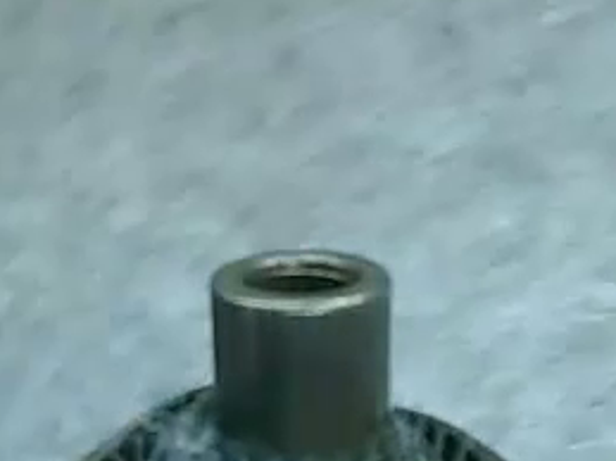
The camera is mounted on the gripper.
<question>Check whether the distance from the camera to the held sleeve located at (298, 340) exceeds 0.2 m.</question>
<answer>no</answer>
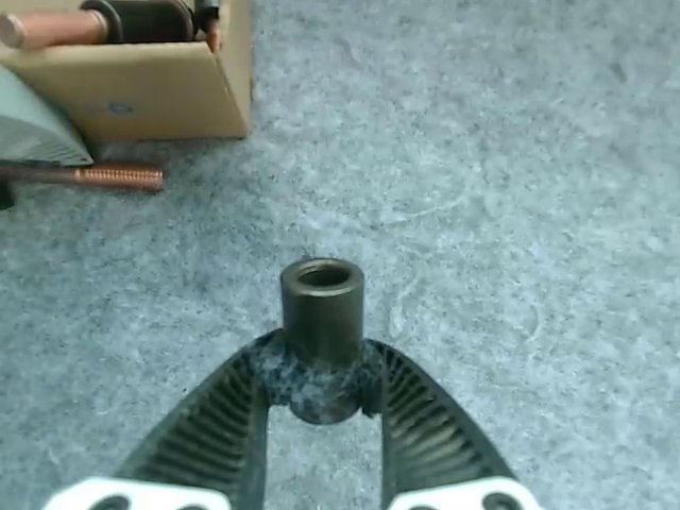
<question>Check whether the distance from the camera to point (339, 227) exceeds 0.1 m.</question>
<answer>yes</answer>
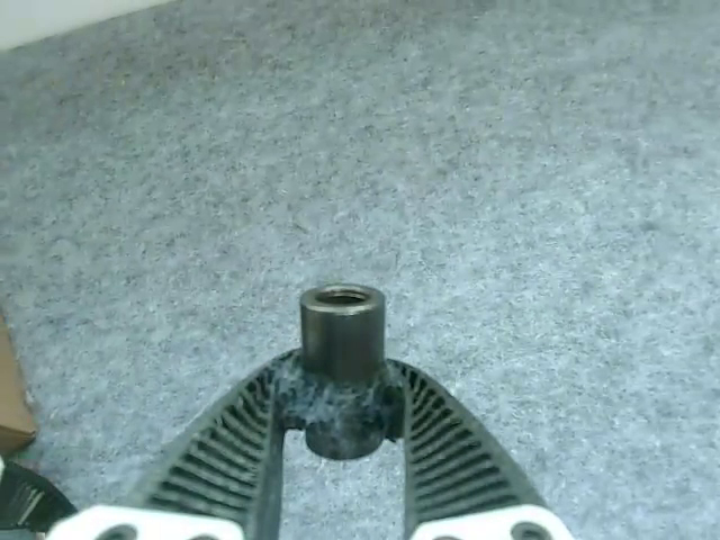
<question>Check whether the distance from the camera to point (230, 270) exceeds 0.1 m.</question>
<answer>yes</answer>
